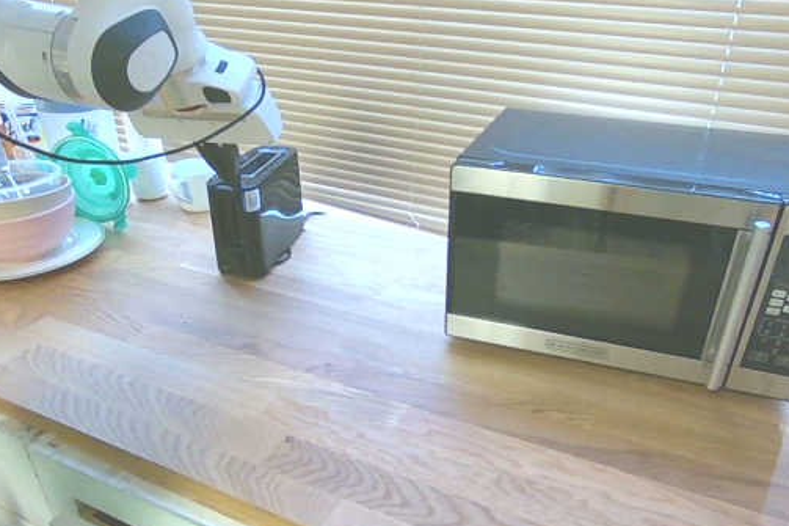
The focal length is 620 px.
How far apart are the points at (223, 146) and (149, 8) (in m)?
0.225
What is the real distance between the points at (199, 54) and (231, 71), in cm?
3.7
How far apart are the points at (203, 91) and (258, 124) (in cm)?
7.4
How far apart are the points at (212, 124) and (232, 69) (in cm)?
8.9
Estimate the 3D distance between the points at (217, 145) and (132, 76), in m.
0.219
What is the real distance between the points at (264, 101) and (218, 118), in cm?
6.6
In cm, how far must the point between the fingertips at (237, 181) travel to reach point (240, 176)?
1.2
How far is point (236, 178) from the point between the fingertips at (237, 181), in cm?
2.5
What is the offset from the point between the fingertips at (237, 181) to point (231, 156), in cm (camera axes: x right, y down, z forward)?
0.9, -2.3, -5.9
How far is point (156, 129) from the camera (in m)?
0.808
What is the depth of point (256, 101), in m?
0.737
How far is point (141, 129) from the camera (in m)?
0.813
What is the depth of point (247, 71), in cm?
72.2
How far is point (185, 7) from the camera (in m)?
0.659
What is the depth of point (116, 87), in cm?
59.8
